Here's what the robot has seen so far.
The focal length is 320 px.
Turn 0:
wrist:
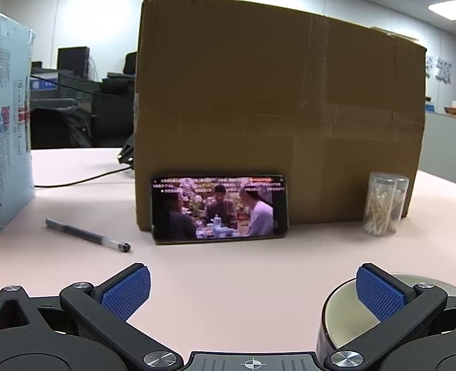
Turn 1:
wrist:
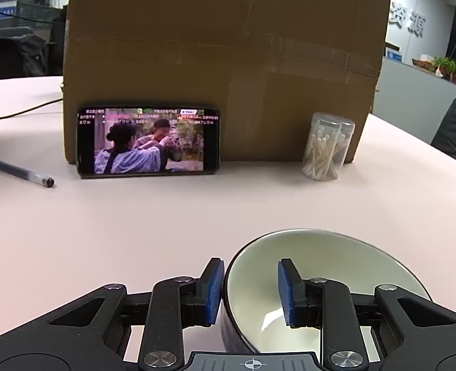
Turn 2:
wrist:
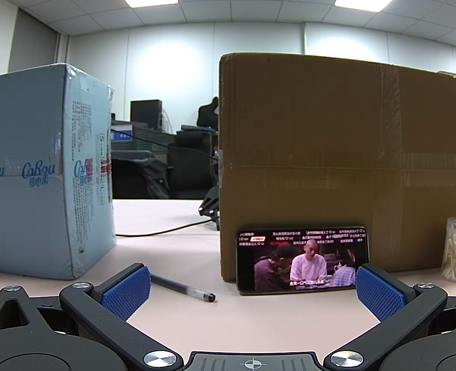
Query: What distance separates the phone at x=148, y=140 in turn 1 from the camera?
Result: approximately 0.34 meters
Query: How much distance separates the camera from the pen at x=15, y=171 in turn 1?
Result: approximately 0.30 meters
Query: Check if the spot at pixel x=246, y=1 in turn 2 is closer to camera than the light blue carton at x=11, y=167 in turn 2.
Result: no
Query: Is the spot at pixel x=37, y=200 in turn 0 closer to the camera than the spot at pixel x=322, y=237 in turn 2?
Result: no
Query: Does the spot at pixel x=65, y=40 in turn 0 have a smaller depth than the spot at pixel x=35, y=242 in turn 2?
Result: no
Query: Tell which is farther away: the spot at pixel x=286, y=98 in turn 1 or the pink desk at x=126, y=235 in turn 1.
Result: the spot at pixel x=286, y=98 in turn 1
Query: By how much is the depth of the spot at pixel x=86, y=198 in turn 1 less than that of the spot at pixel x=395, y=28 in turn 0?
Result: 3.78 meters
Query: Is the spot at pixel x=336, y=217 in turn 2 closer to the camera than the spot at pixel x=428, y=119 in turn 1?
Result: yes
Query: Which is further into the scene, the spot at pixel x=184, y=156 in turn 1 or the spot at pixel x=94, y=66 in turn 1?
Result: the spot at pixel x=184, y=156 in turn 1
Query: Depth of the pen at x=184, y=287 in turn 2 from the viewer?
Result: approximately 0.36 meters
